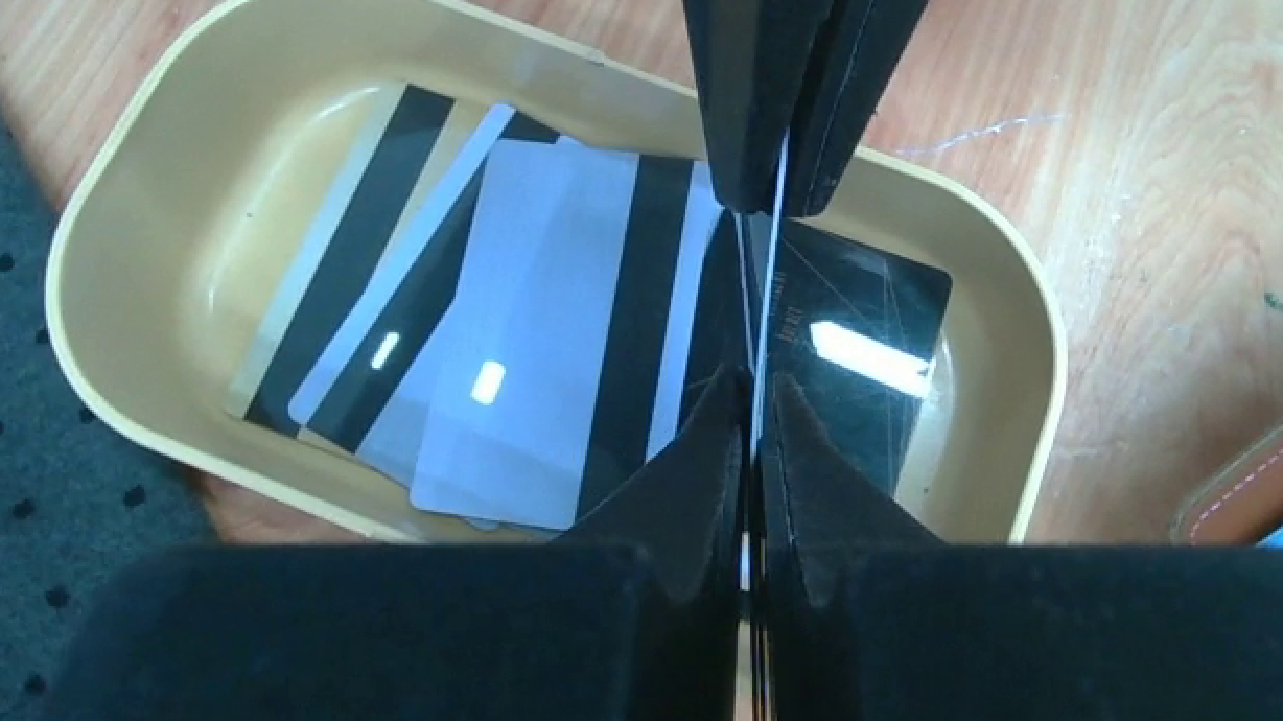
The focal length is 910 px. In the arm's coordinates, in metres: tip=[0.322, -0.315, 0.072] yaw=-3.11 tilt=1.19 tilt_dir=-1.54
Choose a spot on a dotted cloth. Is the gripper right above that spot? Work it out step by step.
Dotted cloth: pixel (21, 502)
Where the gripper would land: (763, 434)
Offset right in the image ≈ -0.154 m
Offset up in the image ≈ -0.019 m
Image right, in the arm's axes = (cos(yaw), sin(yaw)) = (cos(-3.11), sin(-3.11)) = (-1.000, -0.032)
Image up, in the arm's axes = (-sin(yaw), cos(yaw)) = (0.032, -1.000)
Move = offset right · image right + offset up · image up = -0.154 · (-1.000, -0.032) + (-0.019) · (0.032, -1.000) = (0.153, 0.024) m
Goal = tip + move = (0.322, -0.315) + (0.153, 0.024) = (0.475, -0.291) m
Length of the move = √(0.153² + 0.024²) = 0.155 m
Lined up (within 0.02 m)? 0.155 ≥ 0.02, so no
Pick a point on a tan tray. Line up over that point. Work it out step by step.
Tan tray: pixel (205, 180)
Where the gripper would land: (763, 434)
Offset right in the image ≈ -0.128 m
Offset up in the image ≈ 0.053 m
Image right, in the arm's axes = (cos(yaw), sin(yaw)) = (cos(-3.11), sin(-3.11)) = (-1.000, -0.032)
Image up, in the arm's axes = (-sin(yaw), cos(yaw)) = (0.032, -1.000)
Move = offset right · image right + offset up · image up = -0.128 · (-1.000, -0.032) + 0.053 · (0.032, -1.000) = (0.130, -0.049) m
Goal = tip + move = (0.322, -0.315) + (0.130, -0.049) = (0.452, -0.364) m
Length of the move = √(0.130² + (-0.049)²) = 0.139 m
Lined up already (within 0.02 m)? 0.139 ≥ 0.02, so no
